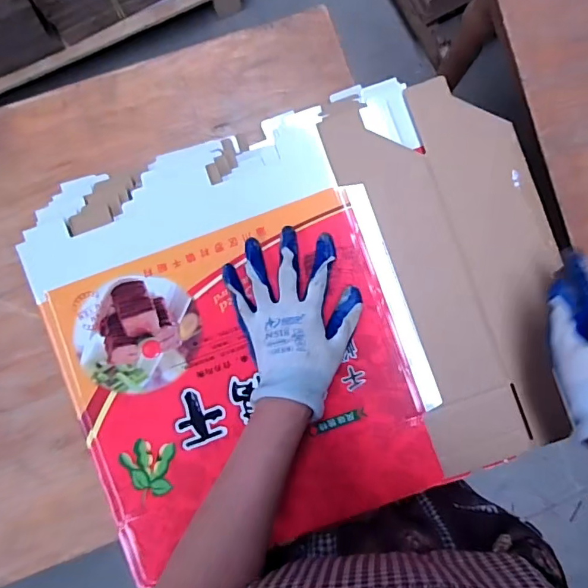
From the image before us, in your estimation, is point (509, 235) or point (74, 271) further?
point (74, 271)

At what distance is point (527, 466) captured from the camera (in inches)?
55.61

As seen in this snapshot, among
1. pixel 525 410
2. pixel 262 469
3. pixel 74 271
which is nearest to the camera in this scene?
pixel 262 469

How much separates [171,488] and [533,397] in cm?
40.9

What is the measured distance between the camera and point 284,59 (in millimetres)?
653

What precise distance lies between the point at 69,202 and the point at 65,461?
335mm

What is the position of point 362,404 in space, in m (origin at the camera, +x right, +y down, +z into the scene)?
(0.076, 0.120, 0.504)

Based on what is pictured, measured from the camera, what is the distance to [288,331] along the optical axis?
0.474 metres

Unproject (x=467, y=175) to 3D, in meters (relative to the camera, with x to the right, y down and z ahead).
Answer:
(0.189, -0.128, 0.493)

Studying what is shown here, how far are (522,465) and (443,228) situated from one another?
1234mm

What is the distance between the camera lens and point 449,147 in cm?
49.5

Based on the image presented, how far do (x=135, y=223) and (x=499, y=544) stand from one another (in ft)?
1.764

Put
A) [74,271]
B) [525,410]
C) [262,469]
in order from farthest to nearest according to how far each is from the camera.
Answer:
[74,271] > [525,410] > [262,469]

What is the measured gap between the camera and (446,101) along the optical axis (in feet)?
1.611

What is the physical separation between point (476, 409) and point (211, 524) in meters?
0.292

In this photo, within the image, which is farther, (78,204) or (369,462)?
(78,204)

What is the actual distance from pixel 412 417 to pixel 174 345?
275mm

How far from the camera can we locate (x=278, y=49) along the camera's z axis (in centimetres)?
65.4

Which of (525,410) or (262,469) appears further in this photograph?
(525,410)

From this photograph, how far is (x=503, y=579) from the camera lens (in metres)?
0.324

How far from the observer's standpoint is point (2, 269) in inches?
25.33

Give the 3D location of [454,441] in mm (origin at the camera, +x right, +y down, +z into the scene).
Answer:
(177, 161, 496)

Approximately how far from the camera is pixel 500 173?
0.487 metres
